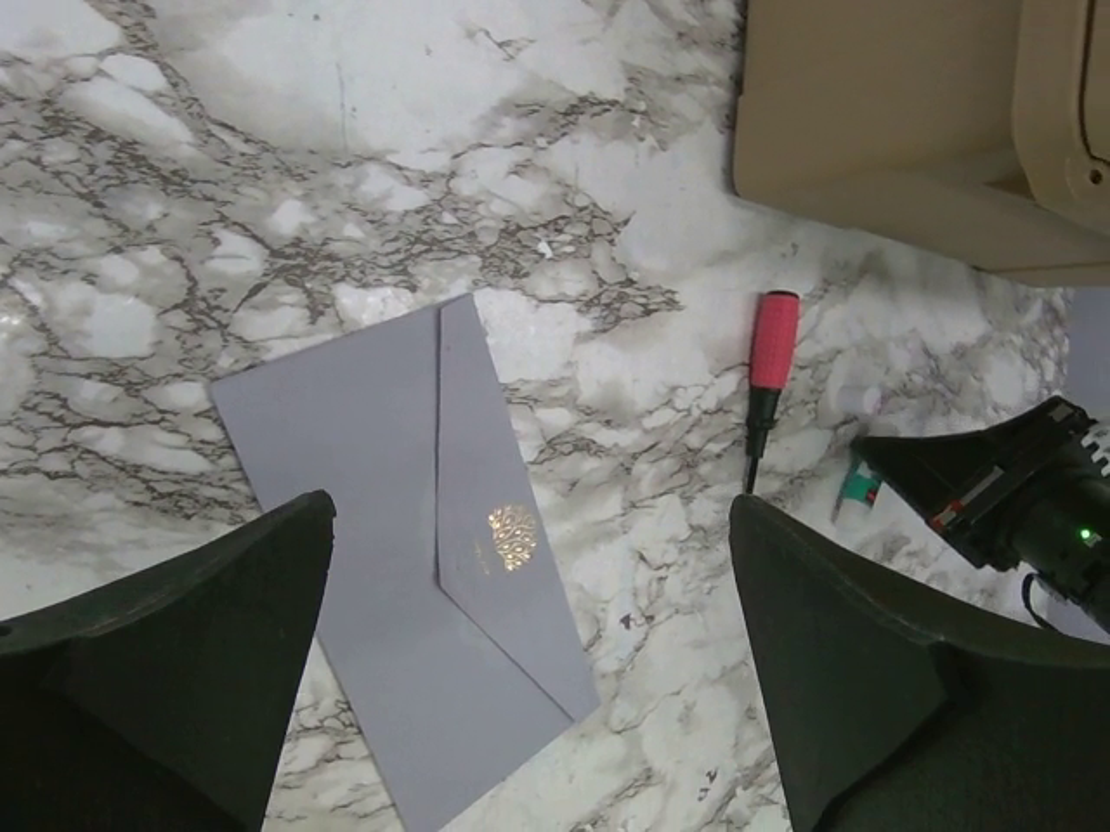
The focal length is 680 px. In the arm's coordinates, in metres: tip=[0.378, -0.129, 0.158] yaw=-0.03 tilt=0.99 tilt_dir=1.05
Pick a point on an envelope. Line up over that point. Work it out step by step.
Envelope: at (373, 451)
Spot straight below the gripper: (329, 458)
Error right in the image ≈ 0.018 m
Error up in the image ≈ 0.002 m
Image right, in the arm's axes = (cos(yaw), sin(yaw)) = (cos(-0.03), sin(-0.03)) = (1.000, -0.030)
Image up, in the arm's axes = (-sin(yaw), cos(yaw)) = (0.030, 1.000)
Move = error right × image right + error up × image up = 0.018 × (1.000, -0.030) + 0.002 × (0.030, 1.000) = (0.018, 0.001) m
Target = tip + move = (0.378, -0.129) + (0.018, 0.001) = (0.396, -0.128) m
Length of the move = √(0.018² + 0.001²) = 0.018 m
Lined up to begin with (within 0.02 m)? 0.018 < 0.02, so yes
